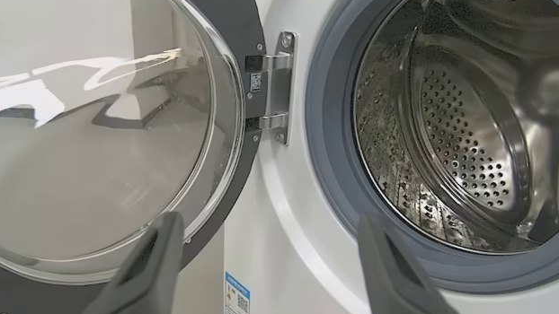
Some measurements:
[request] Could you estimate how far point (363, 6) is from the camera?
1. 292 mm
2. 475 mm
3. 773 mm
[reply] 2
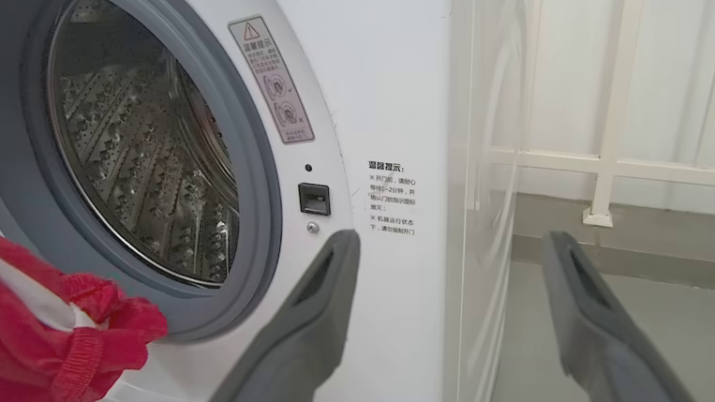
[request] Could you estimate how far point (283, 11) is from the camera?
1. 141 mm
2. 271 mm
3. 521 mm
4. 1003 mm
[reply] 2
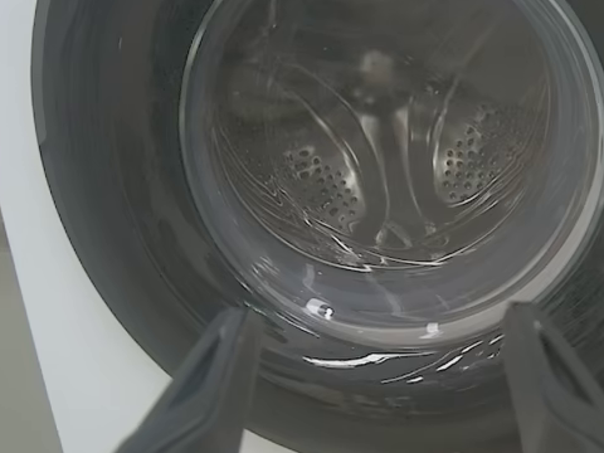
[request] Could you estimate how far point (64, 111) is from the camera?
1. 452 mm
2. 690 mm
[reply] 1
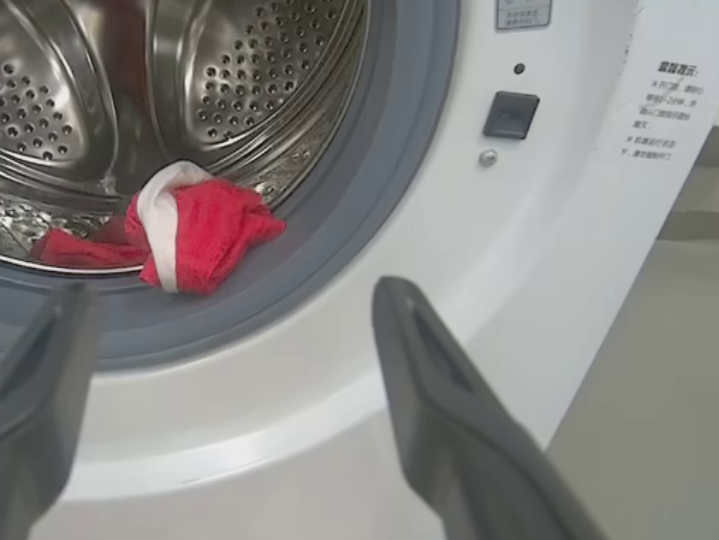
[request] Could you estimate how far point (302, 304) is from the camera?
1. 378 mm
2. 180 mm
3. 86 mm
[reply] 1
